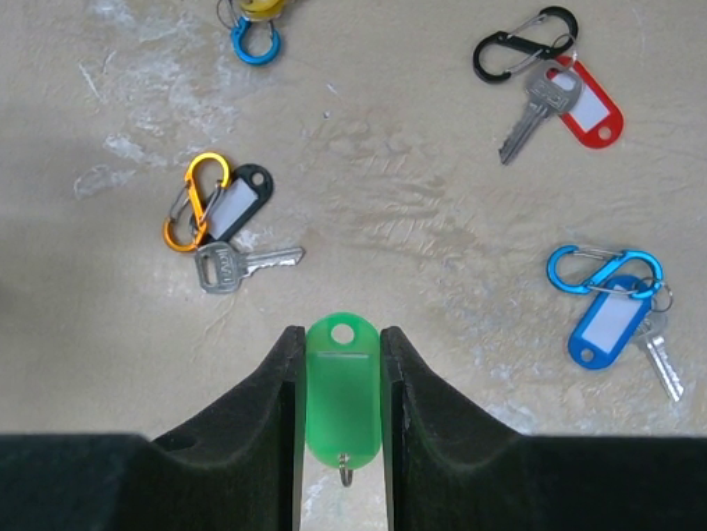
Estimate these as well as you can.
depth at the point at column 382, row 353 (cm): 14.1
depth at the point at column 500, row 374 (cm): 26.0
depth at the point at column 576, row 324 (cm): 25.9
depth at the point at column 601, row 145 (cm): 25.9
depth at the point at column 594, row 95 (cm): 25.8
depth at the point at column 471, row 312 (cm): 26.2
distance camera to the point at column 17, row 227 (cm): 27.6
